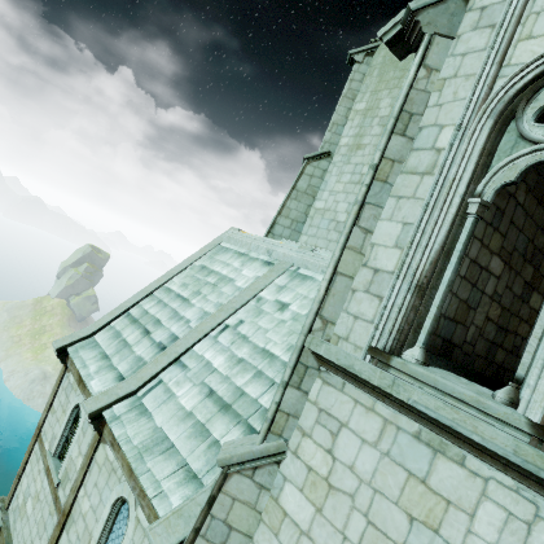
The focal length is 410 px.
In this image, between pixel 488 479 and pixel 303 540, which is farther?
pixel 303 540

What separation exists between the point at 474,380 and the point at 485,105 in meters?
5.01

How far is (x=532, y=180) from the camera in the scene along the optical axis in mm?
8375

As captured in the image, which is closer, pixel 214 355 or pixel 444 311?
pixel 444 311

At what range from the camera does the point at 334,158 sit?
1560 centimetres

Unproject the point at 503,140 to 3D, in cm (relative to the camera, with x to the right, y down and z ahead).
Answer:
(281, -164, 548)

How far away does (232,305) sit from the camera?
11734 mm

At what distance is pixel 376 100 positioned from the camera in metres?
15.1

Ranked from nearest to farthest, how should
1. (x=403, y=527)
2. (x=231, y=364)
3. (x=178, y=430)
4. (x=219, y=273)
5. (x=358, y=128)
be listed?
(x=403, y=527), (x=178, y=430), (x=231, y=364), (x=219, y=273), (x=358, y=128)

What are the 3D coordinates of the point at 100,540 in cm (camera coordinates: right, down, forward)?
(-374, 580, 877)

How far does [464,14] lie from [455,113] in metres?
1.64

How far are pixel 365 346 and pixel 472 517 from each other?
197cm

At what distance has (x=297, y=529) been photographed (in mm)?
5543

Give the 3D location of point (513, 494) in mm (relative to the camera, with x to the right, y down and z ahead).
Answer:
(2161, 2017, 4195)

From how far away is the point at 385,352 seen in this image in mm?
5371

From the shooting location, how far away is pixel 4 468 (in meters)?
55.1

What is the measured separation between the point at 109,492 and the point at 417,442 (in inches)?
288

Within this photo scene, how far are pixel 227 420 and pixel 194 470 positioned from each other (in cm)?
115

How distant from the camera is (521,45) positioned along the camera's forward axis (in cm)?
550

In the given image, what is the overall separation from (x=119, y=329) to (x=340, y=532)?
31.6 feet

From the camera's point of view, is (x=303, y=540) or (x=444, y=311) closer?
(x=303, y=540)

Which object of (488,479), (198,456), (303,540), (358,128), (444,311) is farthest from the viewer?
(358,128)

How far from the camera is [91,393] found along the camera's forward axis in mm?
10690
